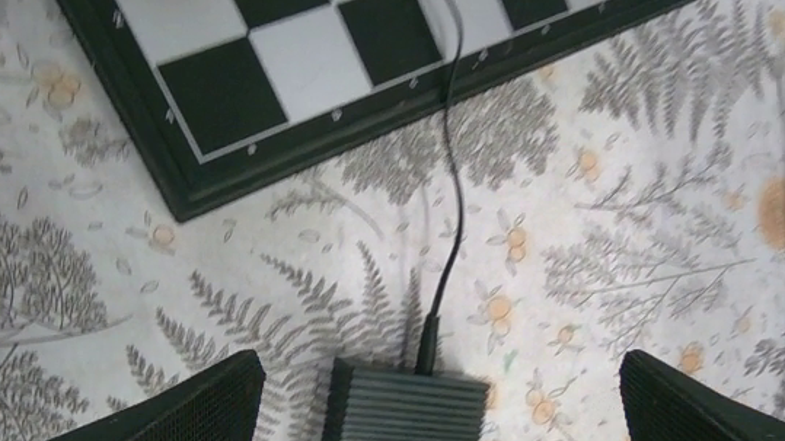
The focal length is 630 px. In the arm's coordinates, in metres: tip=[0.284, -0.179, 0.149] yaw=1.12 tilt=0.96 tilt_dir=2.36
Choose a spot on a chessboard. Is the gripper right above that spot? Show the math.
Chessboard: at (267, 38)
Going straight down, the gripper lands at: (312, 324)
Gap right in the image ≈ -0.026 m
Gap up in the image ≈ 0.107 m
Image right, in the arm's axes = (cos(yaw), sin(yaw)) = (cos(1.12), sin(1.12)) = (0.436, 0.900)
Image up, in the arm's axes = (-sin(yaw), cos(yaw)) = (-0.900, 0.436)
Move = gap right × image right + gap up × image up = -0.026 × (0.436, 0.900) + 0.107 × (-0.900, 0.436) = (-0.108, 0.023) m
Target = tip + move = (0.284, -0.179) + (-0.108, 0.023) = (0.176, -0.156) m
Distance to move = √((-0.108)² + 0.023²) = 0.110 m
Lined up (within 0.02 m)? 0.110 ≥ 0.02, so no
